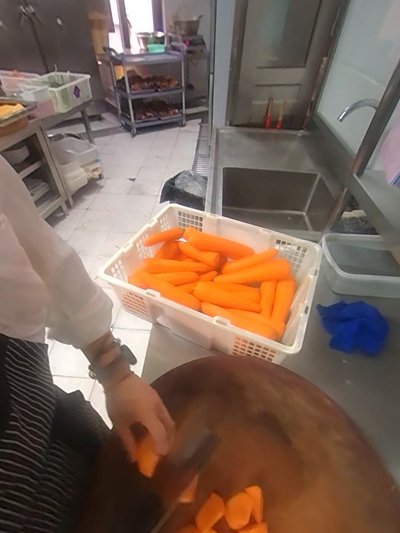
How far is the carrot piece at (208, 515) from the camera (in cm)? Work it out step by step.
Edges: (222, 499), (197, 529)
Real size ≈ 5.8 cm
Size in pixels = √((222 − 197)² + (529 − 499)²) = 39 px
Focal length ≈ 260 px
Depth = focal length × real size / size in pixels = 260 × 5.8 / 39 = 38.7 cm
